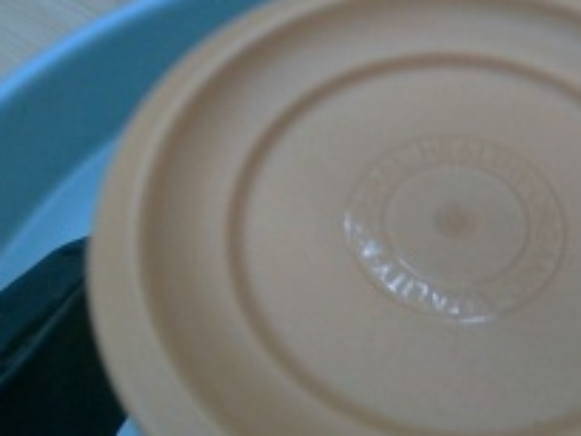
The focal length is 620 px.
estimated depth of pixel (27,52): 24.8 cm
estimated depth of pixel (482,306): 6.4 cm
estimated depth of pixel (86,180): 18.4 cm
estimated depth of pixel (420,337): 6.4 cm
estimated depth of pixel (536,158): 7.2 cm
